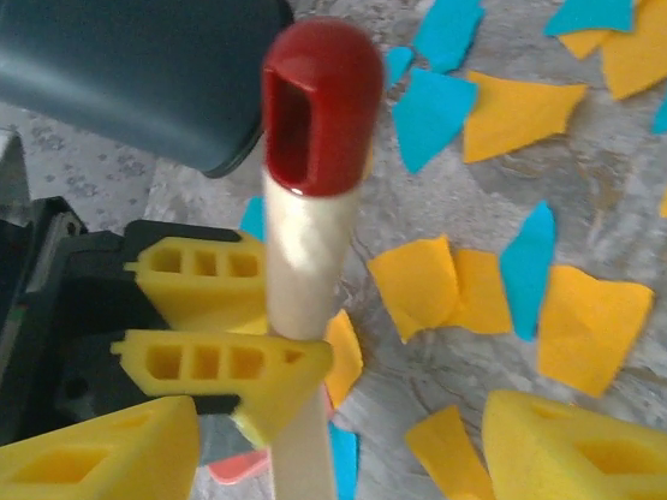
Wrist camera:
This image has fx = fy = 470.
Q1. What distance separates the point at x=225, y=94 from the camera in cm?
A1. 47.0 centimeters

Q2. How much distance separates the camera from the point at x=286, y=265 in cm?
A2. 12.0 centimeters

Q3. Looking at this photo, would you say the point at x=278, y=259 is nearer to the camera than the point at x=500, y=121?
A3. yes

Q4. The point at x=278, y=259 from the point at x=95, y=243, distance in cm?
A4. 7.3 centimeters

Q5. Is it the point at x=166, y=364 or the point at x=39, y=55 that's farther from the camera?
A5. the point at x=39, y=55

